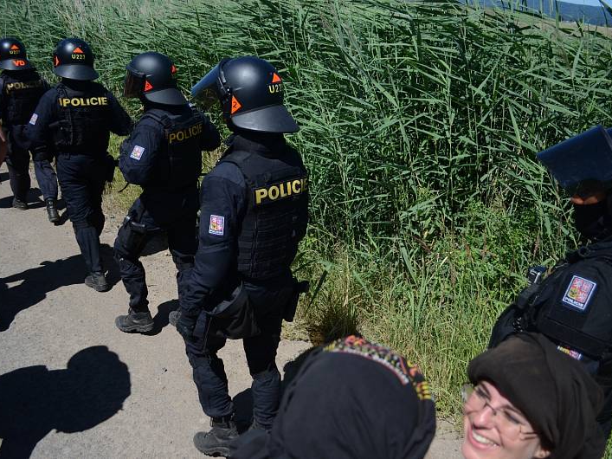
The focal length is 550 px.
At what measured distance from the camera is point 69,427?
3.40 meters

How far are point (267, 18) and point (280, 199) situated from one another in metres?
3.43

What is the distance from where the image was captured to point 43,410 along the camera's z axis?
3521mm

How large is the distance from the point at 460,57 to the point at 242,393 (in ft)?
9.38

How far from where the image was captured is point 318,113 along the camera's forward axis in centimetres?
482

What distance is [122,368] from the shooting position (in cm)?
395

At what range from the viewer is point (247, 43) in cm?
595

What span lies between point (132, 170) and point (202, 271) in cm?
142

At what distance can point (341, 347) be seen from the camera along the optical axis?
1.23 metres

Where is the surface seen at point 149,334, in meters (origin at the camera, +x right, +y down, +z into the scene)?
(-1.24, 0.83, 4.38)

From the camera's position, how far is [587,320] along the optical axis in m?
1.81

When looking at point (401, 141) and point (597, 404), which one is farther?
point (401, 141)

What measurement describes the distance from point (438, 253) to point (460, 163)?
73cm

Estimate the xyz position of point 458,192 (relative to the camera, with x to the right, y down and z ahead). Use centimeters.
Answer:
(115, -28, 414)

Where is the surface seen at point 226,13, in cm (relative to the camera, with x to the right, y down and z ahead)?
(-89, -242, 620)

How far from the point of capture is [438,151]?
4.17 m

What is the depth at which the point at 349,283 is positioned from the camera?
4.17 metres

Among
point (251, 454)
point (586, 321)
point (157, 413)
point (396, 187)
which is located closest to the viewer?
point (251, 454)

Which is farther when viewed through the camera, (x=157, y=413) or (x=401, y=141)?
(x=401, y=141)

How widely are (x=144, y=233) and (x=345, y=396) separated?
3287mm

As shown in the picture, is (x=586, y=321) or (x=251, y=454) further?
(x=586, y=321)

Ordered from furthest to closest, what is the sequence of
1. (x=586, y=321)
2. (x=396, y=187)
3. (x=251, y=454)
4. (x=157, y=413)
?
(x=396, y=187) > (x=157, y=413) > (x=586, y=321) > (x=251, y=454)

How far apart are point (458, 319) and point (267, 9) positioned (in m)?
3.69
